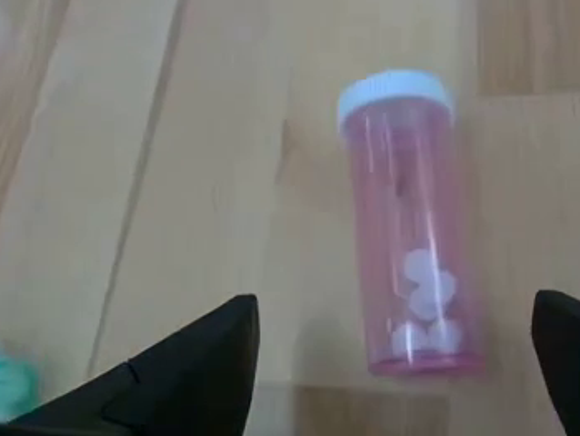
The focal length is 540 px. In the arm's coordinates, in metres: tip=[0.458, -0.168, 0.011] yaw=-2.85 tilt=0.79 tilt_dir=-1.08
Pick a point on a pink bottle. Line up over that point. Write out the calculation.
Pink bottle: at (426, 332)
Where the gripper would land: (401, 330)
Gap right in the picture ≈ 0.006 m
Gap up in the picture ≈ -0.001 m
Picture right, in the arm's axes = (cos(yaw), sin(yaw)) = (cos(-2.85), sin(-2.85)) = (-0.958, -0.287)
Picture up, in the arm's axes = (-sin(yaw), cos(yaw)) = (0.287, -0.958)
Move = gap right · picture right + gap up · picture up = 0.006 · (-0.958, -0.287) + (-0.001) · (0.287, -0.958) = (-0.006, -0.001) m
Target = tip + move = (0.458, -0.168) + (-0.006, -0.001) = (0.452, -0.169) m
Length of the move = √((-0.006)² + (-0.001)²) = 0.006 m
Lined up before moving (within 0.02 m)? 0.006 < 0.02, so yes
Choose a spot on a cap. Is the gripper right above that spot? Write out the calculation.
Cap: at (396, 83)
Where the gripper would land: (401, 330)
Gap right in the picture ≈ 0.003 m
Gap up in the picture ≈ 0.053 m
Picture right, in the arm's axes = (cos(yaw), sin(yaw)) = (cos(-2.85), sin(-2.85)) = (-0.958, -0.287)
Picture up, in the arm's axes = (-sin(yaw), cos(yaw)) = (0.287, -0.958)
Move = gap right · picture right + gap up · picture up = 0.003 · (-0.958, -0.287) + 0.053 · (0.287, -0.958) = (0.012, -0.052) m
Target = tip + move = (0.458, -0.168) + (0.012, -0.052) = (0.470, -0.220) m
Length of the move = √(0.012² + (-0.052)²) = 0.053 m
Lined up (within 0.02 m)? 0.053 ≥ 0.02, so no
